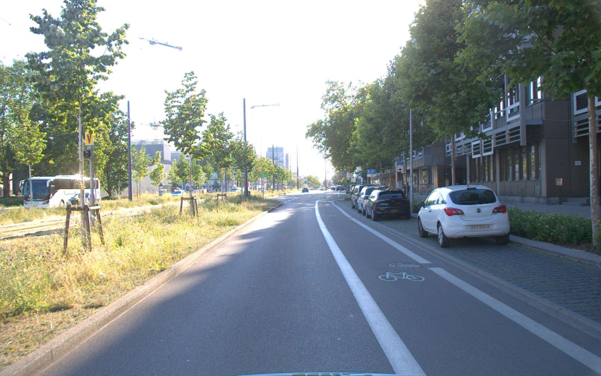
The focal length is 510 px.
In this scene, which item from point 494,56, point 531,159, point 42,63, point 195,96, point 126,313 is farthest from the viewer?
point 531,159

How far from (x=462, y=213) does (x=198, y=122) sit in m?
13.0

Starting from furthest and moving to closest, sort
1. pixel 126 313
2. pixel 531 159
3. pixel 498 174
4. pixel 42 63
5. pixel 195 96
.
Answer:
pixel 498 174 → pixel 531 159 → pixel 195 96 → pixel 42 63 → pixel 126 313

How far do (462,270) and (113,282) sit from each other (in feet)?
20.4

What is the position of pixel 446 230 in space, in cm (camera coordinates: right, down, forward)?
(351, 107, 1252)

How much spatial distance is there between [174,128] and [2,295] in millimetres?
15298

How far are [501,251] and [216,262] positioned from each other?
21.9 feet

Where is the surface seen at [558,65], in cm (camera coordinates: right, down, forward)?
(539, -243, 1077)

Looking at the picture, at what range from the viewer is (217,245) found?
43.9 feet

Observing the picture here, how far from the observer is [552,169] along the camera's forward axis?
2716 centimetres

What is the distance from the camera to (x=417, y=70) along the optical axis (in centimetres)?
2105

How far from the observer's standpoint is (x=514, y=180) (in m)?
32.4

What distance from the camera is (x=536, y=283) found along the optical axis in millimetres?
8050

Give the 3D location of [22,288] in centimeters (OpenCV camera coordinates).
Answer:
(-346, 120, 618)

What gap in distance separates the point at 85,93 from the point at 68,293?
4.81 meters

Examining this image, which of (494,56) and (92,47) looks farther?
(494,56)

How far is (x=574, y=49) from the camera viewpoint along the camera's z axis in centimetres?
1067

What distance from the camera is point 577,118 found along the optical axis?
26.7 meters

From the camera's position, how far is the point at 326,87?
7673cm

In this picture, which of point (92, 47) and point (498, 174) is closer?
point (92, 47)

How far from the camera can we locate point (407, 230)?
17909 millimetres

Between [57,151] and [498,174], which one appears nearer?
[498,174]

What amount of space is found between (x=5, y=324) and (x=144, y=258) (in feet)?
13.8
